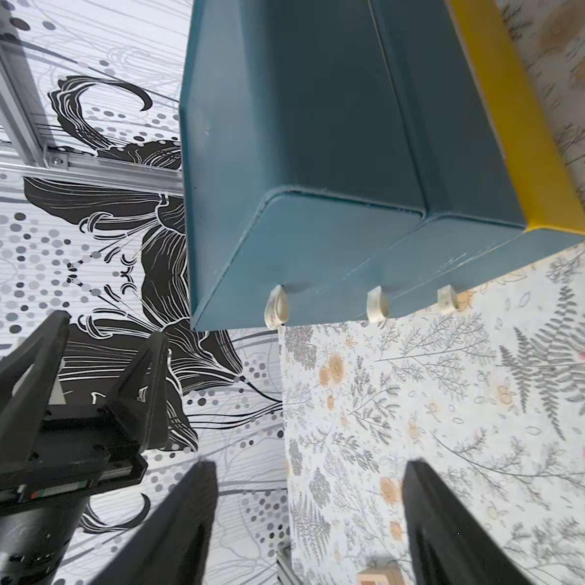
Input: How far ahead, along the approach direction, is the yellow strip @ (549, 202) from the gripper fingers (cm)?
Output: 13.0
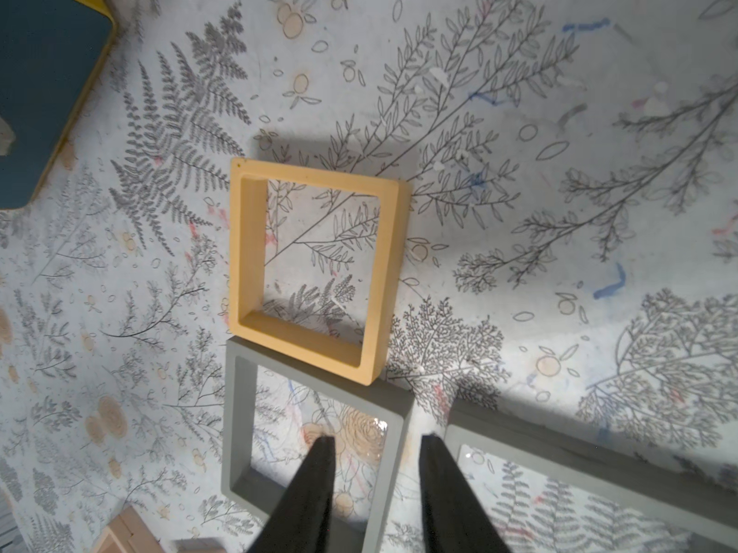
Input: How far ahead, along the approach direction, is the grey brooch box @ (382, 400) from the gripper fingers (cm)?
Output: 4.8
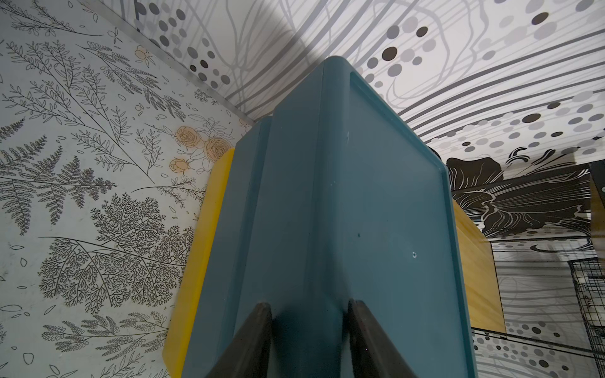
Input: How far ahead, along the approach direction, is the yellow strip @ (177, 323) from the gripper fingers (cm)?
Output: 6.7
